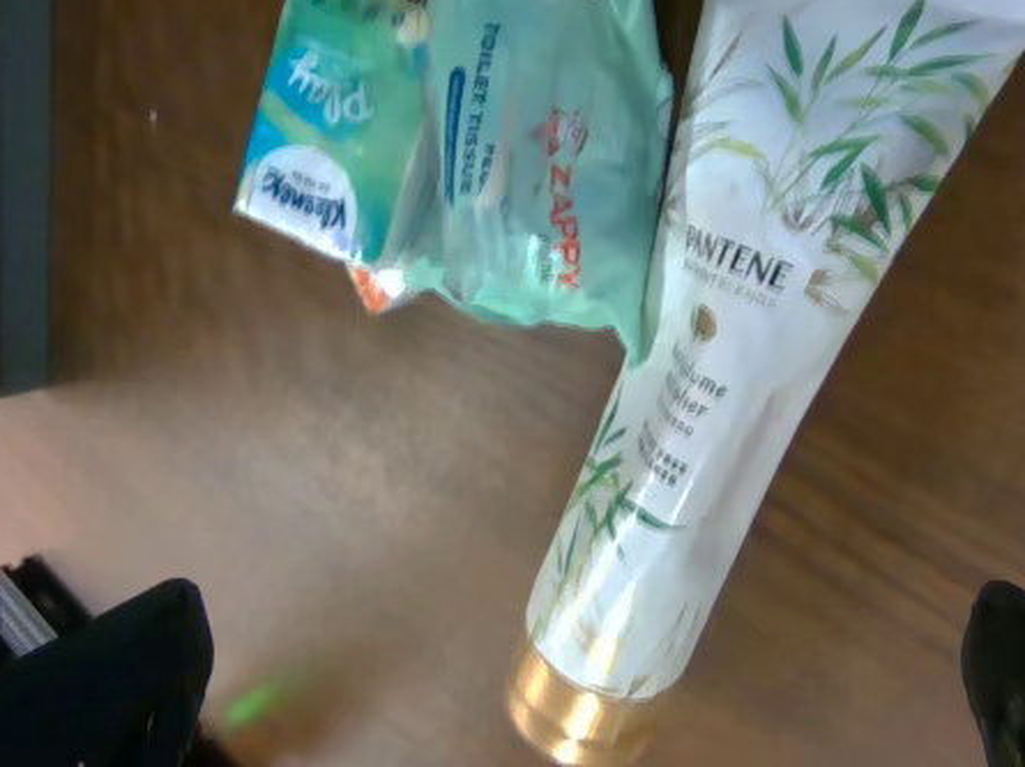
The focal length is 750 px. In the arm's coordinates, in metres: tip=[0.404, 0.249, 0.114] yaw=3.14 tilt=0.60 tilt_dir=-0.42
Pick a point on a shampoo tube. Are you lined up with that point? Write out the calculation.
Shampoo tube: at (770, 376)
Spot straight below the gripper: (802, 428)
Error right in the picture ≈ -0.005 m
Error up in the picture ≈ 0.014 m
Picture right, in the arm's axes = (cos(yaw), sin(yaw)) = (cos(3.14), sin(3.14)) = (-1.000, 0.002)
Picture up, in the arm's axes = (-sin(yaw), cos(yaw)) = (-0.002, -1.000)
Move = error right * picture right + error up * picture up = -0.005 * (-1.000, 0.002) + 0.014 * (-0.002, -1.000) = (0.005, -0.014) m
New position = tip + move = (0.404, 0.249) + (0.005, -0.014) = (0.409, 0.235) m
Length of the move = sqrt(0.005^2 + (-0.014)^2) = 0.015 m
Lined up (within 0.02 m)? 0.015 < 0.02, so yes
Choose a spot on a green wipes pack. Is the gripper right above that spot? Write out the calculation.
Green wipes pack: at (535, 146)
Spot straight below the gripper: (802, 428)
Error right in the picture ≈ -0.062 m
Error up in the picture ≈ 0.066 m
Picture right, in the arm's axes = (cos(yaw), sin(yaw)) = (cos(3.14), sin(3.14)) = (-1.000, 0.002)
Picture up, in the arm's axes = (-sin(yaw), cos(yaw)) = (-0.002, -1.000)
Move = error right * picture right + error up * picture up = -0.062 * (-1.000, 0.002) + 0.066 * (-0.002, -1.000) = (0.062, -0.066) m
New position = tip + move = (0.404, 0.249) + (0.062, -0.066) = (0.466, 0.183) m
Length of the move = sqrt(0.062^2 + (-0.066)^2) = 0.091 m
Lined up (within 0.02 m)? 0.091 >= 0.02, so no
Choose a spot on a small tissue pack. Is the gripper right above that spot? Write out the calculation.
Small tissue pack: at (319, 134)
Spot straight below the gripper: (802, 428)
Error right in the picture ≈ -0.131 m
Error up in the picture ≈ 0.071 m
Picture right, in the arm's axes = (cos(yaw), sin(yaw)) = (cos(3.14), sin(3.14)) = (-1.000, 0.002)
Picture up, in the arm's axes = (-sin(yaw), cos(yaw)) = (-0.002, -1.000)
Move = error right * picture right + error up * picture up = -0.131 * (-1.000, 0.002) + 0.071 * (-0.002, -1.000) = (0.131, -0.071) m
New position = tip + move = (0.404, 0.249) + (0.131, -0.071) = (0.535, 0.178) m
Length of the move = sqrt(0.131^2 + (-0.071)^2) = 0.149 m
Lined up (within 0.02 m)? 0.149 >= 0.02, so no
